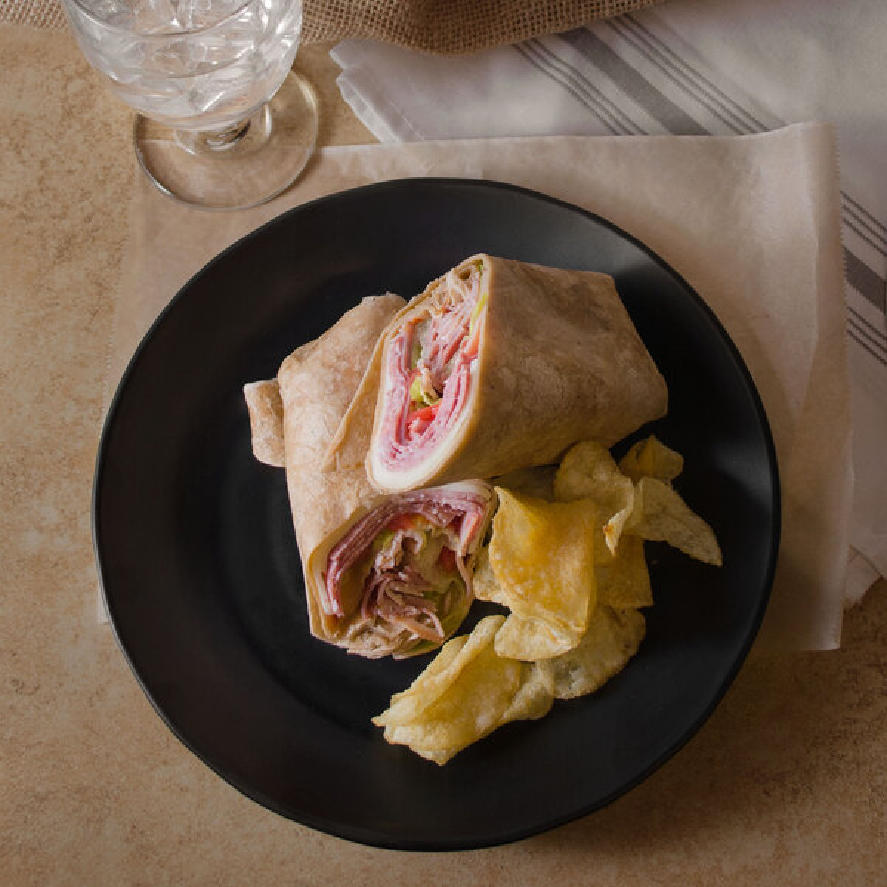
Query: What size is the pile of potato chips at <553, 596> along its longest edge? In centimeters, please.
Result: 15.0 cm
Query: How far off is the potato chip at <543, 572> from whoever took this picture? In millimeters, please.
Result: 557 mm
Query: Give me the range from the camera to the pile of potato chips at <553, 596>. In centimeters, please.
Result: 55.4 cm
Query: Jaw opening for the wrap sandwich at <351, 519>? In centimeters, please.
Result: 7.5 cm
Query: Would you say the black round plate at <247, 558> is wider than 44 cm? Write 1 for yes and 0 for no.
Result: 0
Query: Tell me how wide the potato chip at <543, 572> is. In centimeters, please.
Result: 3.7 cm
